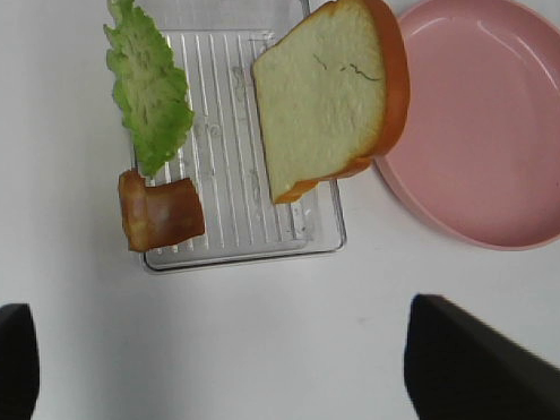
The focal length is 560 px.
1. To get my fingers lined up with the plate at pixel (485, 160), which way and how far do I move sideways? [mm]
Best guess: 220mm to the right.
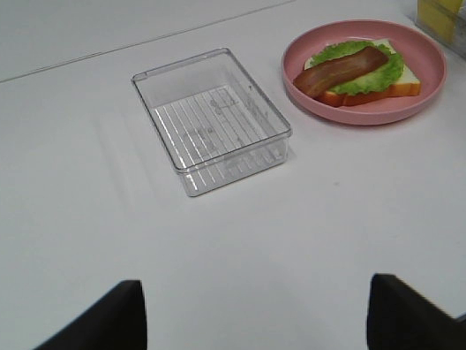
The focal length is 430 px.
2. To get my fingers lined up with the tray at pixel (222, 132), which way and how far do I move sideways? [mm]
Best guess: 32mm to the left.
